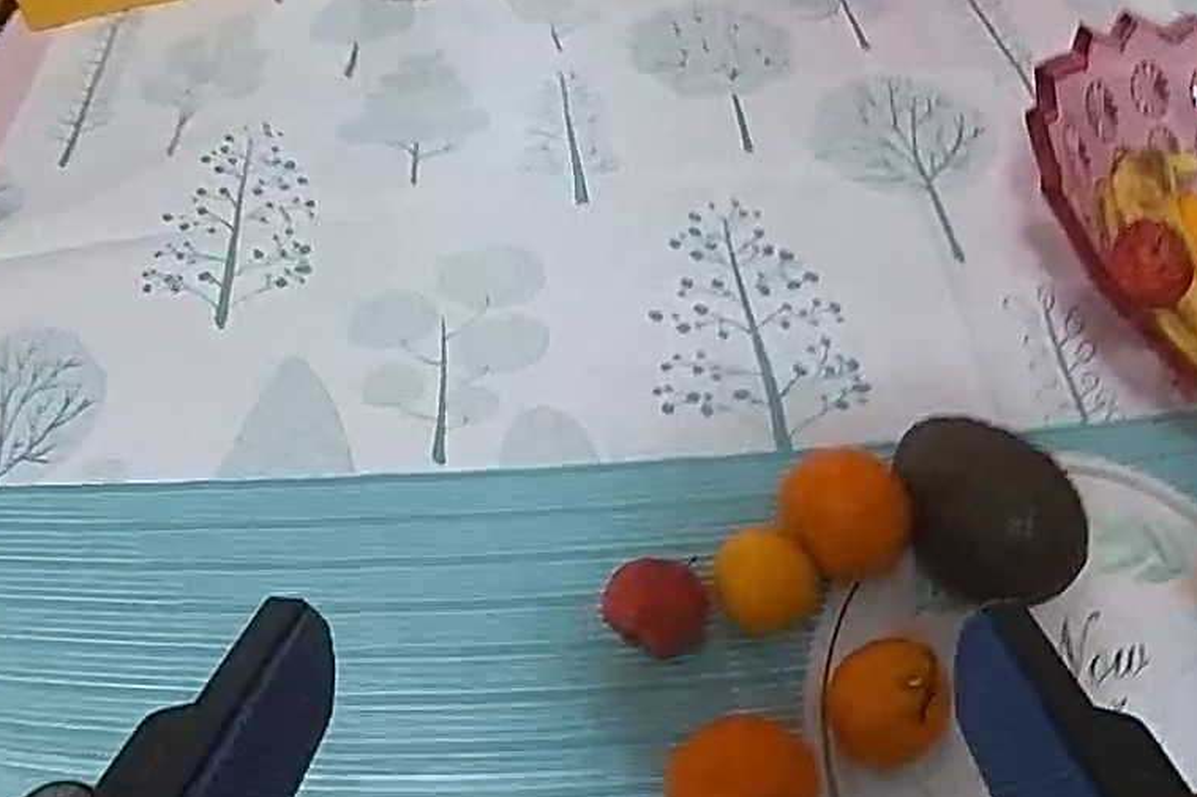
1. One statement says the dark avocado is right of the image centre; another says it is left. Which should be rejected, the second or the first?
the second
2. Imagine a barrier running down the left edge of the frame. Which would be nearer to it sideways, the small red fruit at x=654, y=603 or the dark avocado?
the small red fruit
